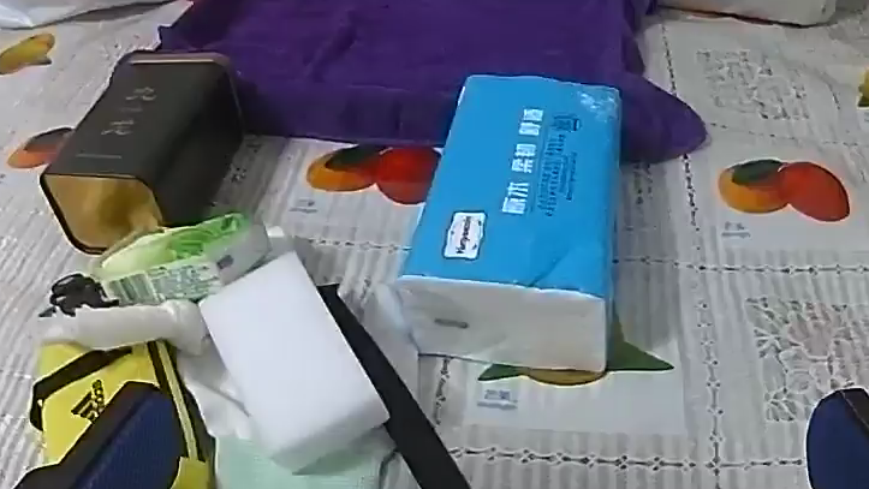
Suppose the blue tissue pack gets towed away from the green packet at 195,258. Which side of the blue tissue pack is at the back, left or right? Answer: Left
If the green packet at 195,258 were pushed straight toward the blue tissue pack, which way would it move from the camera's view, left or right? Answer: Right
